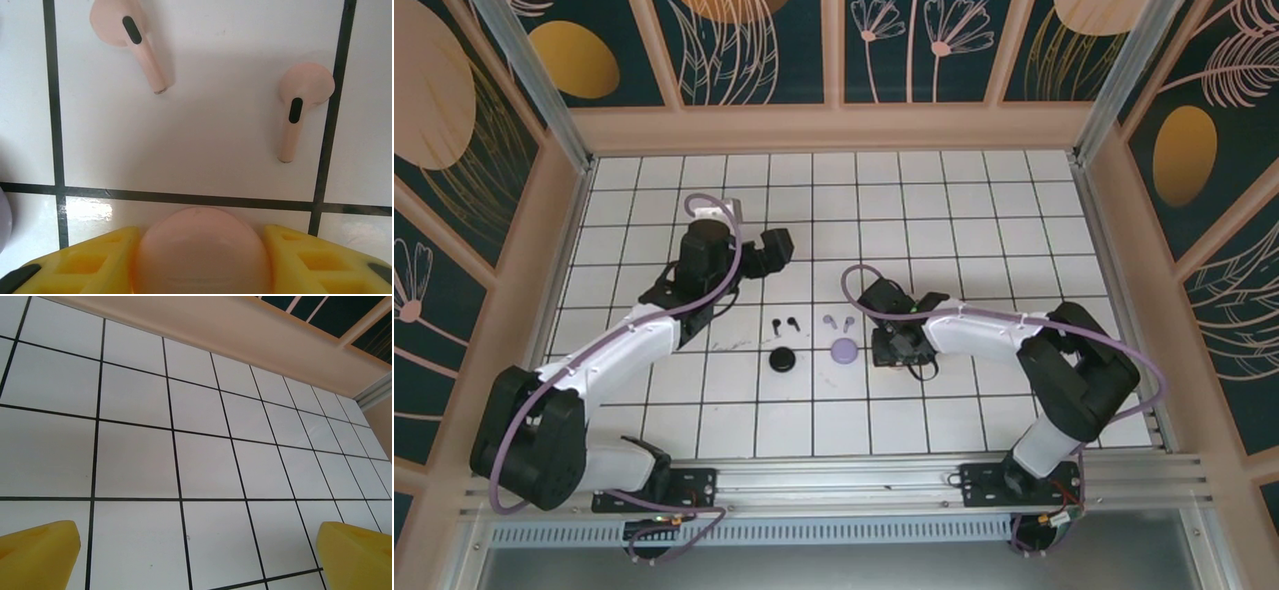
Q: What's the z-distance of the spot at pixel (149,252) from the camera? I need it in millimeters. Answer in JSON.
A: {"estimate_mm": 81}
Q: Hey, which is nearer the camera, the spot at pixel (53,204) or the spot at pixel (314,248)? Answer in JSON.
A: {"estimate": "spot at pixel (314,248)"}
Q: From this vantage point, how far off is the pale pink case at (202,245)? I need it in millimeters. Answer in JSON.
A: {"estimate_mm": 78}
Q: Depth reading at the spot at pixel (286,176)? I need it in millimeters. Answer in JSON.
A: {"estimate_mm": 90}
